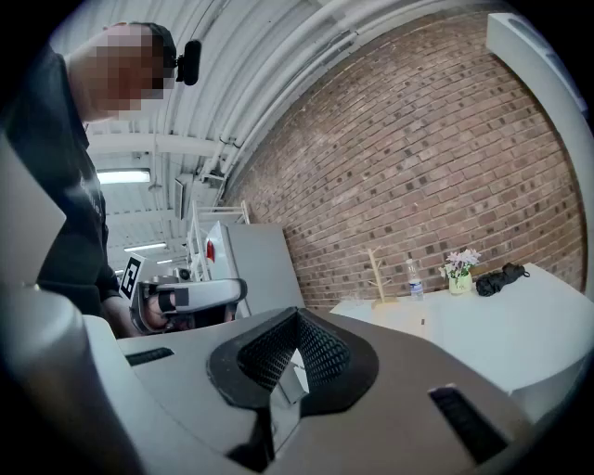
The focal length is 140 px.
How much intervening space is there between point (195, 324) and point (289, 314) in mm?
132

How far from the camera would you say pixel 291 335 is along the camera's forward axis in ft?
0.31

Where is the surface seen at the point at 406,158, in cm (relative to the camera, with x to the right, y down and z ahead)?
(60.2, -44.6, 58.9)

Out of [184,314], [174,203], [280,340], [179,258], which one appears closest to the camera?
[280,340]

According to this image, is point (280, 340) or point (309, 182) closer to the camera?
point (280, 340)

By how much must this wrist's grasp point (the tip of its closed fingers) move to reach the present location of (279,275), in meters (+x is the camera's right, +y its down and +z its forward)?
(-0.127, 0.233, 0.964)

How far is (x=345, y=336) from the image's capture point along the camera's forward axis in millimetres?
68

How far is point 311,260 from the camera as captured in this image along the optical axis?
114.1 cm

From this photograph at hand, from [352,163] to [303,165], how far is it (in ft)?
1.37

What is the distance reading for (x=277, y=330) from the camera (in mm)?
80

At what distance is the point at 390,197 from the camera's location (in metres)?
0.69

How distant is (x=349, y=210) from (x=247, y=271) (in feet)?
2.59

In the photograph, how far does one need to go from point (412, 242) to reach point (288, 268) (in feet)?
2.97

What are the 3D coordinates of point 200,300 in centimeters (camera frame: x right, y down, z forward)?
(-9.9, 6.3, 11.9)

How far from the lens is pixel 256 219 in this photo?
163.5 centimetres

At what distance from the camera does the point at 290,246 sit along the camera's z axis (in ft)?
4.25

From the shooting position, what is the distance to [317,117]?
91.2 cm

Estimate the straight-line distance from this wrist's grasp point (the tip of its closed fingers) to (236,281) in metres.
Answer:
0.07

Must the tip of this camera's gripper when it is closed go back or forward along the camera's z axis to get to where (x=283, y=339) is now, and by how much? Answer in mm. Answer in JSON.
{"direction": "back", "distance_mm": 21}

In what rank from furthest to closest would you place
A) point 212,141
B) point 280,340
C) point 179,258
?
point 179,258
point 212,141
point 280,340

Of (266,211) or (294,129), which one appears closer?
(294,129)

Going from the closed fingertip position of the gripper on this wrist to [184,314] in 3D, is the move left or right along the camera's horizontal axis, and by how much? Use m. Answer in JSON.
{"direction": "left", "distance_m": 0.119}

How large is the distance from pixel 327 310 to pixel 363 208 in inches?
33.46

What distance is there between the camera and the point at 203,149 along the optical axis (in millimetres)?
1350

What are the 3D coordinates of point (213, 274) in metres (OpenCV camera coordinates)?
(-0.659, 0.281, 0.995)

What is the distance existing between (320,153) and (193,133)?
1641mm

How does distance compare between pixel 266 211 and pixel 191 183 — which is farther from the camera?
pixel 191 183
